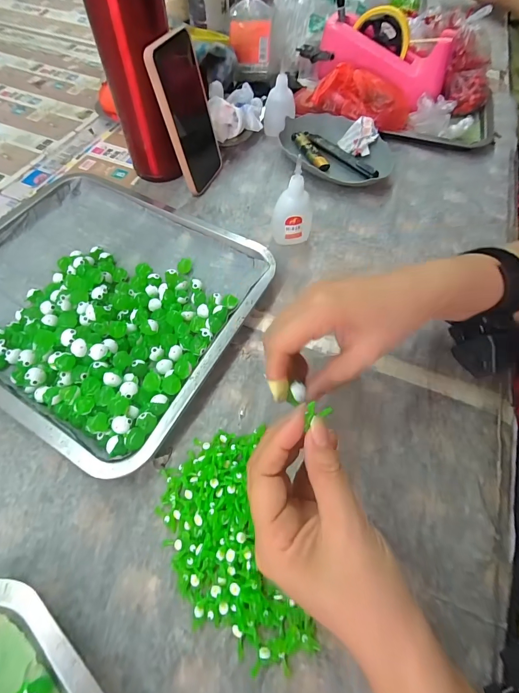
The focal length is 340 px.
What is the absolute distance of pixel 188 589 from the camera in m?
0.248

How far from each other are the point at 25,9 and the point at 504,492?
1.193 metres

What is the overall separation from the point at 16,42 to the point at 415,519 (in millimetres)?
1014

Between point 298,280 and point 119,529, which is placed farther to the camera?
point 298,280

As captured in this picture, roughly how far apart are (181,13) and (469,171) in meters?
0.511

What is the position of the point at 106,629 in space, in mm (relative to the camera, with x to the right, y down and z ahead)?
(-99, 176, 239)

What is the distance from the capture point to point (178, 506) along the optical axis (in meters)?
0.265

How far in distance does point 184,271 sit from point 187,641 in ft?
0.968

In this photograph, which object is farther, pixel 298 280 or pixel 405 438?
pixel 298 280

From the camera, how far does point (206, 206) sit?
0.417 m

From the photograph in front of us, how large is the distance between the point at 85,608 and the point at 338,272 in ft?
1.147

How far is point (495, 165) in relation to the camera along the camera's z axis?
46.8 cm

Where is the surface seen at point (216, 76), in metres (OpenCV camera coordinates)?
(-0.061, -0.378, 0.433)

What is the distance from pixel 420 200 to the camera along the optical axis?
0.432m

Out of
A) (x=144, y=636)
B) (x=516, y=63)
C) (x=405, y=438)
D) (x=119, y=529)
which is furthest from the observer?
(x=516, y=63)

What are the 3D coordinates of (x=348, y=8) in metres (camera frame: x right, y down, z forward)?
(0.143, -0.544, 0.494)

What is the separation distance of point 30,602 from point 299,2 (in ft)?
2.557

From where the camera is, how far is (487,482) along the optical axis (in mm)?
288

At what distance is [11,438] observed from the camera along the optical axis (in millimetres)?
283

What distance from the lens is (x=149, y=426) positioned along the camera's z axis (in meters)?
0.275

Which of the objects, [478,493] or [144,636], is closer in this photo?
[144,636]

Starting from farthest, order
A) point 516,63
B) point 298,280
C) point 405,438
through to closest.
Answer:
point 516,63 → point 298,280 → point 405,438

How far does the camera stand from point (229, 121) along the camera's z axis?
428 millimetres
